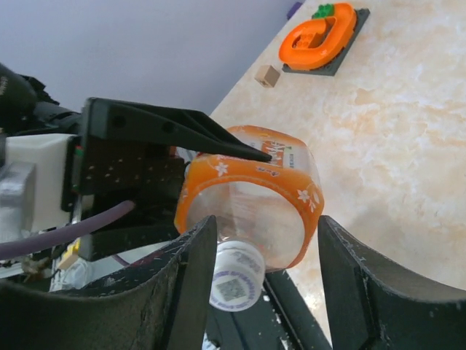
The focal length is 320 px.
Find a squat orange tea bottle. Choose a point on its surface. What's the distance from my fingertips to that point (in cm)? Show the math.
Where the fingertips would meet: at (267, 220), depth ≈ 14.9 cm
Squat orange tea bottle: at (261, 197), depth ≈ 19.3 cm
Forward = object depth − fingertip depth = 19.3 − 14.9 = 4.4 cm
Right of the fingertips ≈ -0.5 cm
Down from the fingertips ≈ -0.8 cm
Total distance = √(forward² + right² + down²) = √(4.4² + (-0.5)² + (-0.8)²) = 4.5 cm
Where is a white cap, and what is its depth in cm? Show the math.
Pixel: (240, 262)
Edges: (233, 311), (244, 242)
Apparent size = √((244 − 233)² + (311 − 242)²) = 70 px
Real size ≈ 3.4 cm
Distance from the camera = focal length × real size ÷ apparent size = 320 × 3.4 ÷ 70 = 15.5 cm
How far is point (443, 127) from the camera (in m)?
0.358
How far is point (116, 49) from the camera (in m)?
0.619
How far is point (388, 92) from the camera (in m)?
0.429
